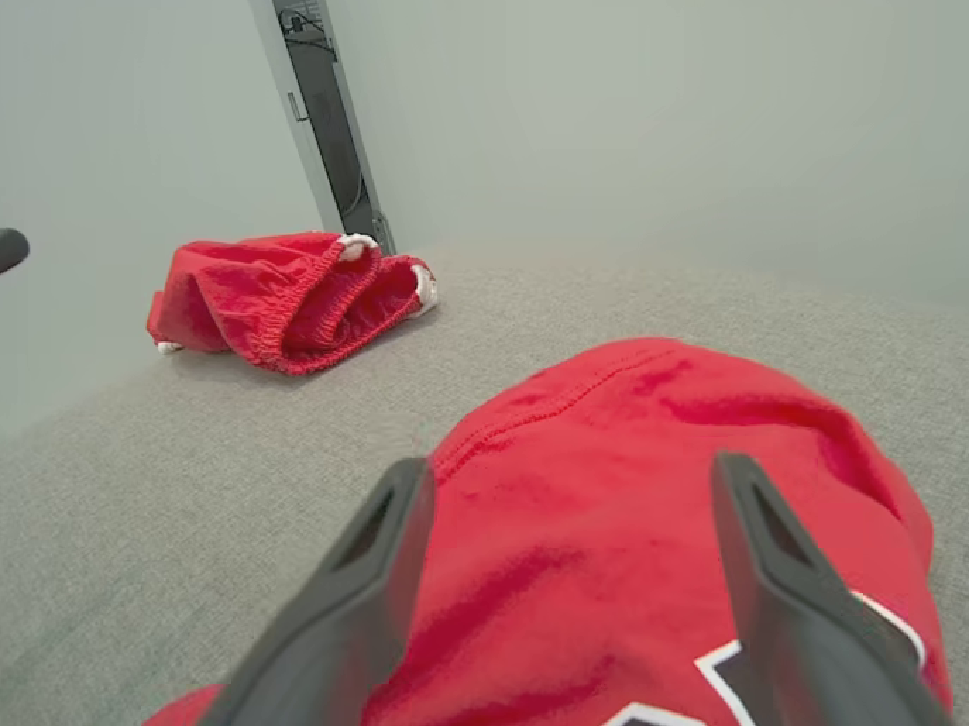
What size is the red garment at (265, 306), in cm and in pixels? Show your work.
Real size: about 17.3 cm
Edges: (150, 316), (434, 292)
Size in pixels = sqrt((434 - 150)^2 + (316 - 292)^2) = 285 px
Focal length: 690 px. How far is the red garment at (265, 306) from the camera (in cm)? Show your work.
Distance = focal length * real size / size in pixels = 690 * 17.3 / 285 = 41.9 cm
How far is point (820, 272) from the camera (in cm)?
73.6
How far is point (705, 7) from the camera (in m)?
0.678
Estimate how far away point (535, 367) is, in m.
0.367
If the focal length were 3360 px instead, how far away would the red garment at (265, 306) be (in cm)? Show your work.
Distance = focal length * real size / size in pixels = 3360 * 17.3 / 285 = 204.0 cm
